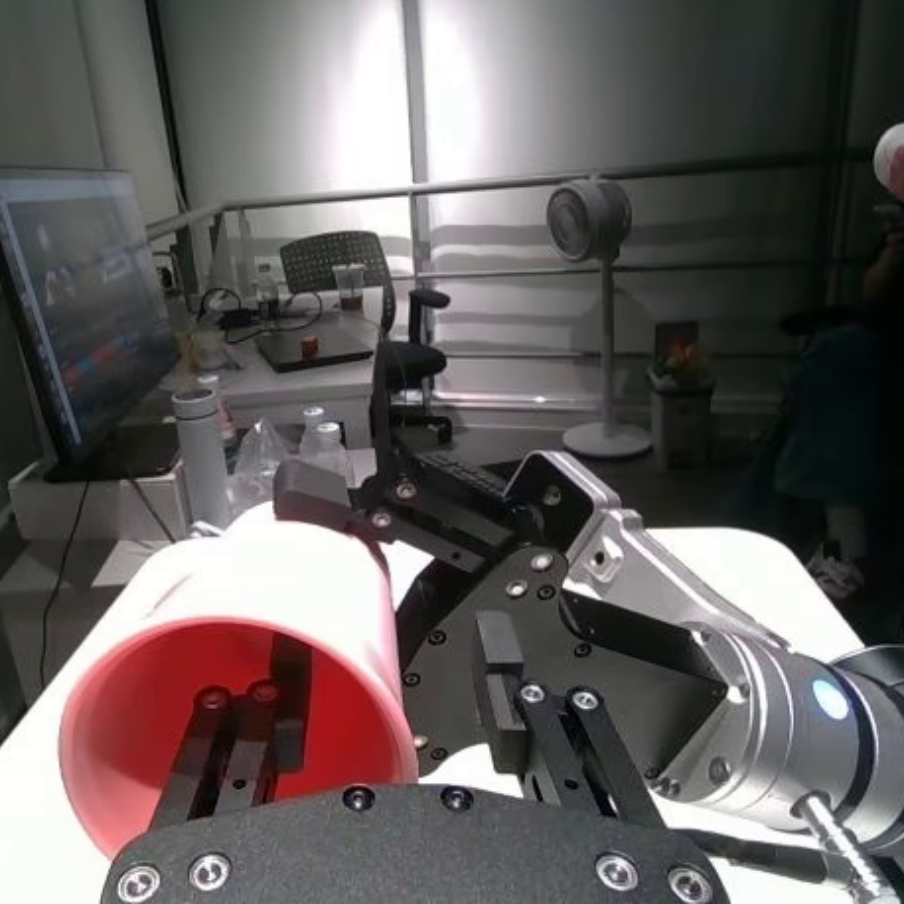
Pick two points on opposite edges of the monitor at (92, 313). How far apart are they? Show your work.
Real span: about 36.0 cm
Edge pixels: (46, 170), (124, 412)
Span in the image = sqrt((124 - 46)^2 + (412 - 170)^2) = 254 px
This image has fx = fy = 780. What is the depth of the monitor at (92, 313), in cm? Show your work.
Distance from the camera = focal length * real span / span in the image = 780 * 36.0 / 254 = 110.6 cm
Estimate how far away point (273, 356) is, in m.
1.731
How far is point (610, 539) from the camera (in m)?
0.319
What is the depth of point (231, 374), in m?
1.692
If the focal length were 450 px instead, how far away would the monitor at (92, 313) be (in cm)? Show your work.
Distance from the camera = focal length * real span / span in the image = 450 * 36.0 / 254 = 63.8 cm
